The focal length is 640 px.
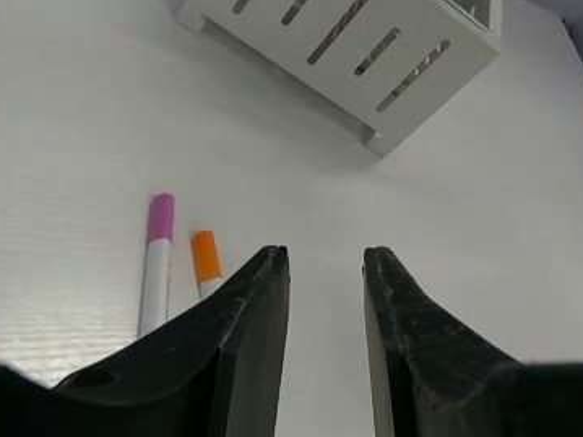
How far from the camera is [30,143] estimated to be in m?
0.348

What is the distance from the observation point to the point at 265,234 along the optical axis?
400 mm

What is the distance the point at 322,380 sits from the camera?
369 millimetres

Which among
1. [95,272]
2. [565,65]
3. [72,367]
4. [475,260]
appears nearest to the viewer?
[72,367]

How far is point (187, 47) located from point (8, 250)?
19.7cm

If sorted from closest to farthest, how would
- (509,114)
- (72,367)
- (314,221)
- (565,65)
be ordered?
1. (72,367)
2. (314,221)
3. (509,114)
4. (565,65)

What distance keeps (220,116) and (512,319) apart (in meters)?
0.269

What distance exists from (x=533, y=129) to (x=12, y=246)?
53.1 cm

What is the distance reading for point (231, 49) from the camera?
1.533 feet

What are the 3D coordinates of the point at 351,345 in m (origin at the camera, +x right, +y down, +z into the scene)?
(0.037, 0.077, 0.393)

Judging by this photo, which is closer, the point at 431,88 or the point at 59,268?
the point at 59,268

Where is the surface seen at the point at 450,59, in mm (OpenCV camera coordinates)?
(108, -108, 419)

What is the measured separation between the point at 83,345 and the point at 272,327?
209 millimetres

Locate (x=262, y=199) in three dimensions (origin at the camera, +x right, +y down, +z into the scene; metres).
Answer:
(-0.018, -0.013, 0.414)

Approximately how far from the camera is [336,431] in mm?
358

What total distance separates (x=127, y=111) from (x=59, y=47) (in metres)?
0.055

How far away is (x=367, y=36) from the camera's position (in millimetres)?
422

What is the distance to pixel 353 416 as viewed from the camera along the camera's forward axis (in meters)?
0.368

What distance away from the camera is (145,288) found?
339 millimetres

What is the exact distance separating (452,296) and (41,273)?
0.916 ft

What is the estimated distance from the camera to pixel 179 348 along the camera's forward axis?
8.7cm

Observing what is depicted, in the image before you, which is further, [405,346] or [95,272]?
[95,272]

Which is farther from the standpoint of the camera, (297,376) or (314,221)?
(314,221)
